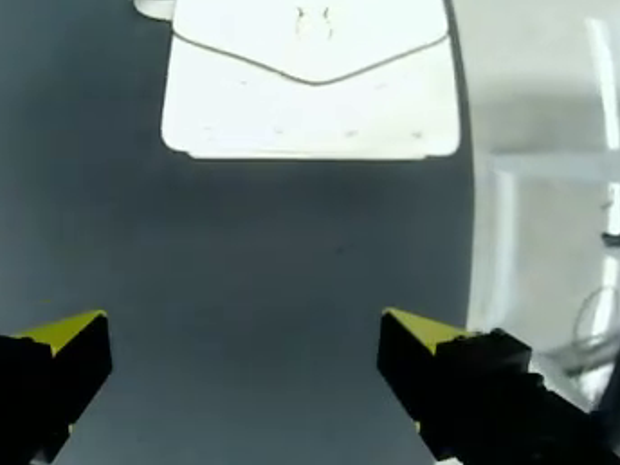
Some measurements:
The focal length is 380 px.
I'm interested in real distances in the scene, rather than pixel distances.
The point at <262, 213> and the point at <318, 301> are 9 cm apart.
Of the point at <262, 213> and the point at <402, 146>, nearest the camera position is the point at <402, 146>.
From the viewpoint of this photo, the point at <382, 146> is 24 cm away.
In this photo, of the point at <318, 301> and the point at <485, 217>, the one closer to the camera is the point at <318, 301>.
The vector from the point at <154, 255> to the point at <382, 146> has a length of 20 cm.
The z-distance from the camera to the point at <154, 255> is 30 cm.
